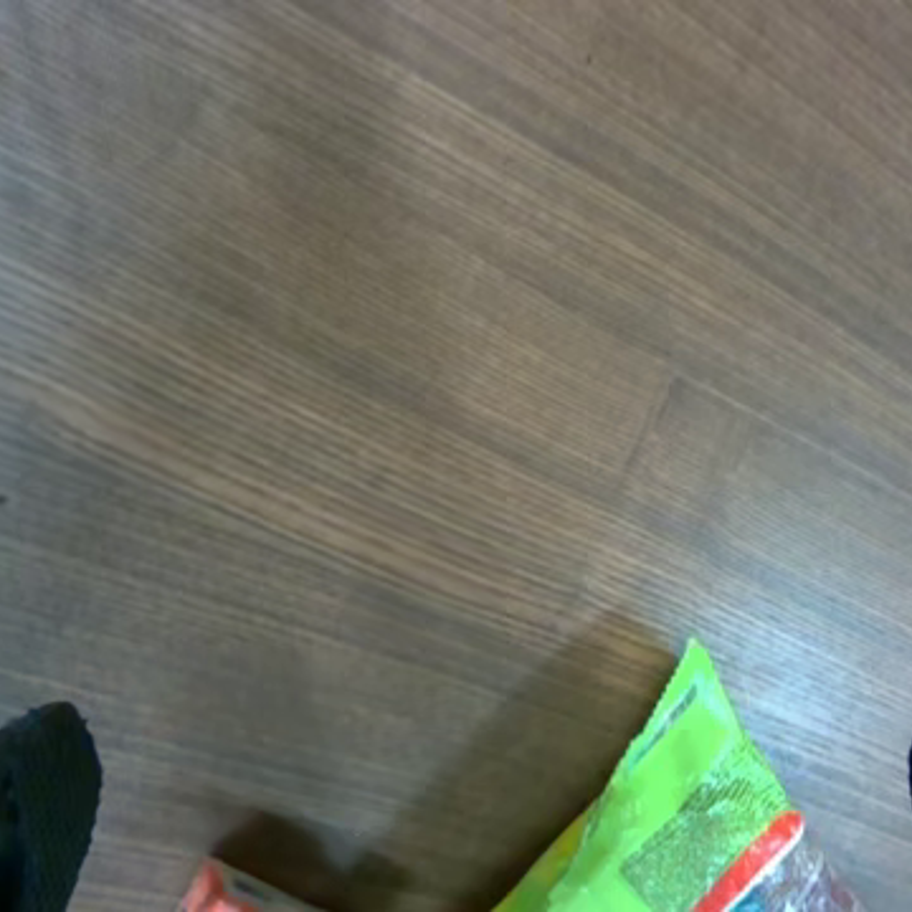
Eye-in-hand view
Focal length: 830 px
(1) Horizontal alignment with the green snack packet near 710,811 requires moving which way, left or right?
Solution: Right, that's it.
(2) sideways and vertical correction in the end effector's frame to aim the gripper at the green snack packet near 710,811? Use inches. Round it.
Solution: Move the gripper 3 inches to the right and 6 inches down.
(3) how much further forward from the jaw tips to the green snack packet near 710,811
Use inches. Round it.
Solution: It's 5 inches.
